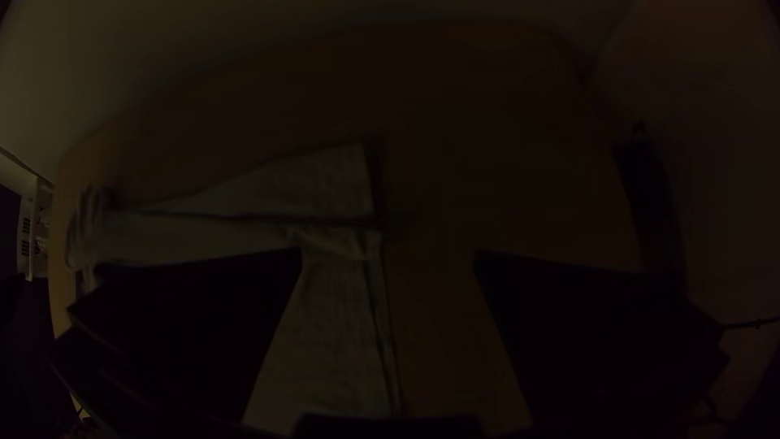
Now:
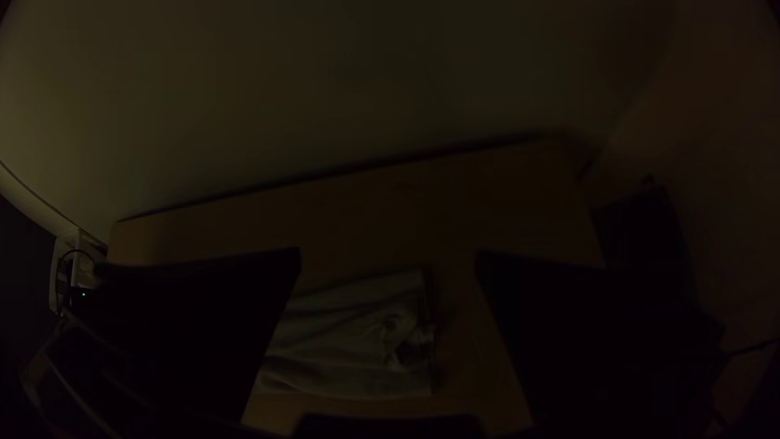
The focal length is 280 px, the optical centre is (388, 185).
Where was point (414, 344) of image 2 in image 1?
[349, 255]
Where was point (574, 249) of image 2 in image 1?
[577, 140]
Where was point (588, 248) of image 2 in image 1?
[596, 142]
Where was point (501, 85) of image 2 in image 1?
out of view
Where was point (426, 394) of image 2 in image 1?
[370, 339]
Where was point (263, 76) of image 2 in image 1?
out of view
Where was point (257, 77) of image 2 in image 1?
out of view
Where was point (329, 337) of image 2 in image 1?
[234, 244]
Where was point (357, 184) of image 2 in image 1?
[292, 54]
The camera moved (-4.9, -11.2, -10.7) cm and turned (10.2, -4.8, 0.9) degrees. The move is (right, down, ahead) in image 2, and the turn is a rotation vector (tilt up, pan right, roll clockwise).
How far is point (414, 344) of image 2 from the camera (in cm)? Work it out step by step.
Same point in image 1: (349, 255)
Lens distortion: too large to triangulate
Depth ≈ 33.6 cm
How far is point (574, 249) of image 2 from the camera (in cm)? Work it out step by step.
Same point in image 1: (577, 140)
Lens distortion: too large to triangulate
Depth ≈ 36.6 cm
